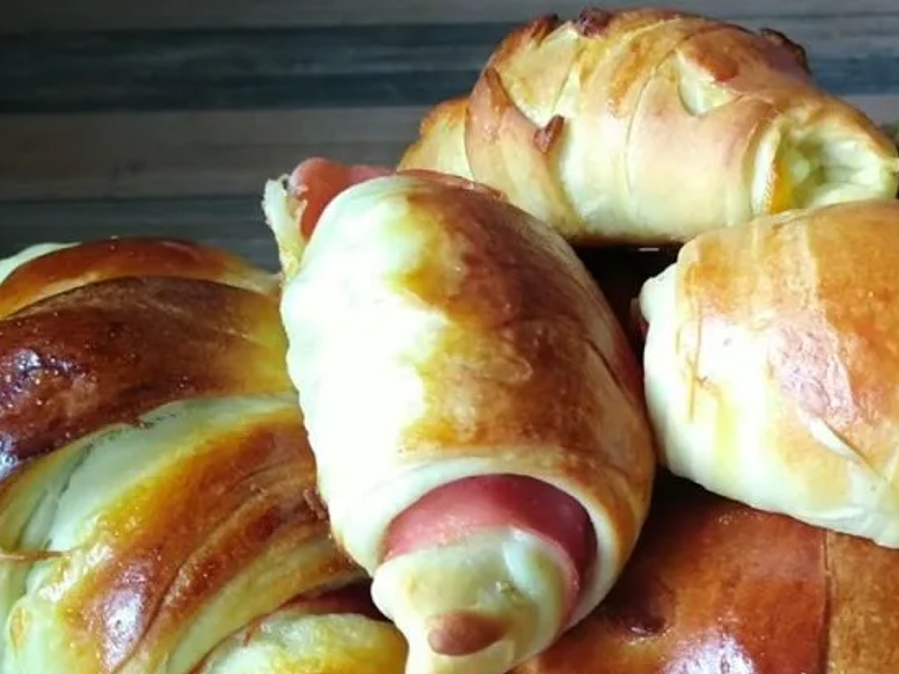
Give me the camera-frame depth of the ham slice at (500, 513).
340 mm

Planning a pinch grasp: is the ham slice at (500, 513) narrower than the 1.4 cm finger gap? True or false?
False

